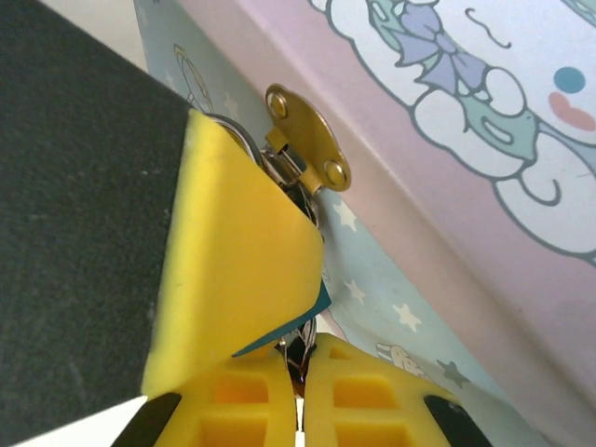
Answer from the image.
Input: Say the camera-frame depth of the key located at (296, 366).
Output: 7.9 cm.
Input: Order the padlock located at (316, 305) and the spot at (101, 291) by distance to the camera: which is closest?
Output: The spot at (101, 291).
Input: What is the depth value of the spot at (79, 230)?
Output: 3.8 cm.
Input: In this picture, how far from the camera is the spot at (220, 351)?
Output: 5.0 cm.
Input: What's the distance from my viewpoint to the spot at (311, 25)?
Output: 6.5 cm.
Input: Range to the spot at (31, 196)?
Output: 3.7 cm.
